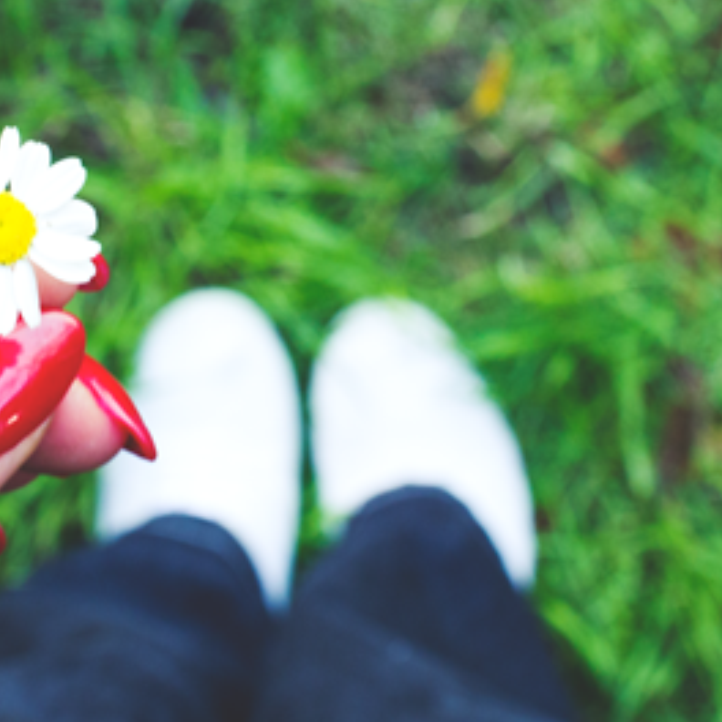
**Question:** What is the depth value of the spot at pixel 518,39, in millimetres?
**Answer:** Approx. 673 mm

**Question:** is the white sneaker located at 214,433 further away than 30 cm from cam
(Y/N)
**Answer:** Y

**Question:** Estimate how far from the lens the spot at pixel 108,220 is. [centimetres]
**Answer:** Approx. 64.9 cm

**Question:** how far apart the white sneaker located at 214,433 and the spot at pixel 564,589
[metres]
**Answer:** Approx. 0.182 m

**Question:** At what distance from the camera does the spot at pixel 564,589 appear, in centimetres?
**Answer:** Approx. 65.5 cm

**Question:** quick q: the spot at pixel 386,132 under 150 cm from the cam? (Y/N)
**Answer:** Y

